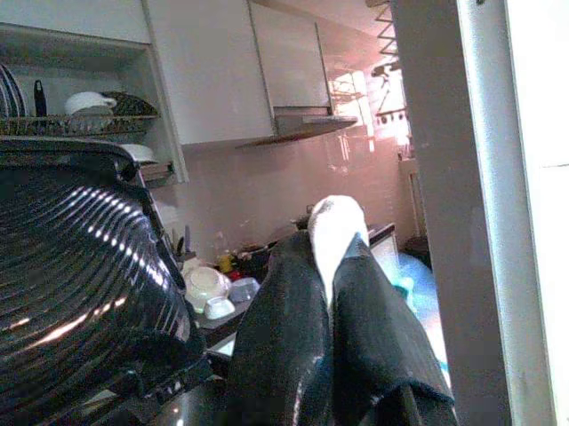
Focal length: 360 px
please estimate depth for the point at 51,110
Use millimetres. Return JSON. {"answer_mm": 1063}
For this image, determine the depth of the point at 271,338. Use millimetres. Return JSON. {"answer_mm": 61}
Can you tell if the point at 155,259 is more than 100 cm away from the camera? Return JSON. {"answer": false}
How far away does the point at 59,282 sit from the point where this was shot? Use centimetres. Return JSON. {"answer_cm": 42}
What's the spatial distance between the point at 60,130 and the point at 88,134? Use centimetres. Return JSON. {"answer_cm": 7}
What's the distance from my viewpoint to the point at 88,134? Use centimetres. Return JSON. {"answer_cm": 103}
